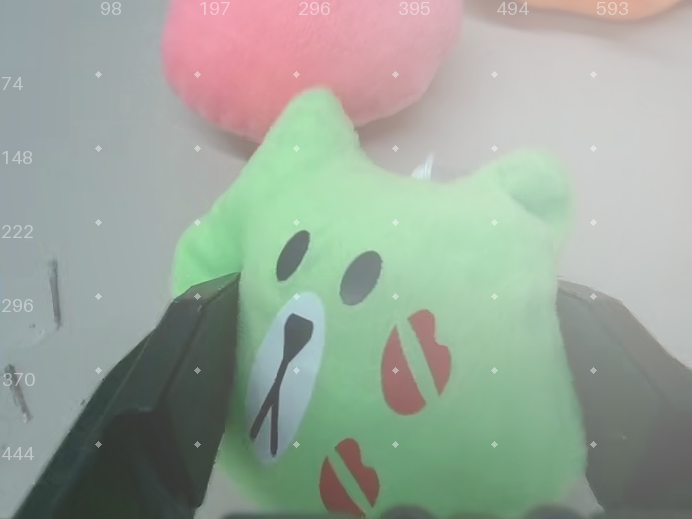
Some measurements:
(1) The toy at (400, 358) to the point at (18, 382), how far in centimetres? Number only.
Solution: 10.8
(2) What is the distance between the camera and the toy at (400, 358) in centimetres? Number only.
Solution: 6.9
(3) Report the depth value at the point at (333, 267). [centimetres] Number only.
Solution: 7.8
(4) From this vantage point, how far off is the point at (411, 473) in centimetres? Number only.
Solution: 6.8
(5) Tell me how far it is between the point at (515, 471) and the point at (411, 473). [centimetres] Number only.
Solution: 1.7
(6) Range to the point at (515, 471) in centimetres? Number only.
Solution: 6.8
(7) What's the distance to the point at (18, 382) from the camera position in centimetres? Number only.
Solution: 11.3
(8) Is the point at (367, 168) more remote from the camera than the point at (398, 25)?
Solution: No.
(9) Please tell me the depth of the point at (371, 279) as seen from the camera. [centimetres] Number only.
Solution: 7.3
